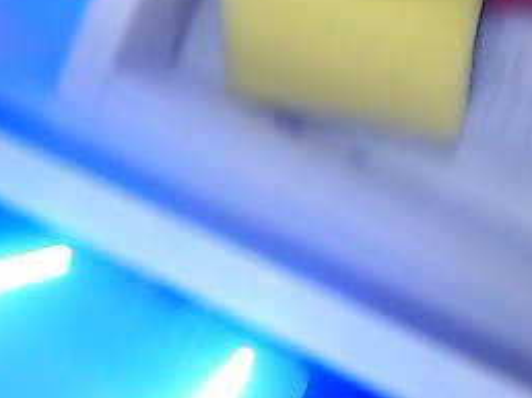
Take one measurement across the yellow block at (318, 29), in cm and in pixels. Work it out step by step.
Physical span ≈ 9.9 cm
Opposite edges: (222, 15), (471, 52)
Span in the image = √((471 - 222)² + (52 - 15)²) = 252 px
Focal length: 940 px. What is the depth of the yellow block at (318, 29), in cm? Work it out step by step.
Depth = focal length · physical span / span in the image = 940 · 9.9 / 252 = 36.9 cm
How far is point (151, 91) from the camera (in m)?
0.362
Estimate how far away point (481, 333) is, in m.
0.303
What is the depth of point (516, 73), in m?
0.390
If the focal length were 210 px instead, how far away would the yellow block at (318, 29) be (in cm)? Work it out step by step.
Depth = focal length · physical span / span in the image = 210 · 9.9 / 252 = 8.2 cm
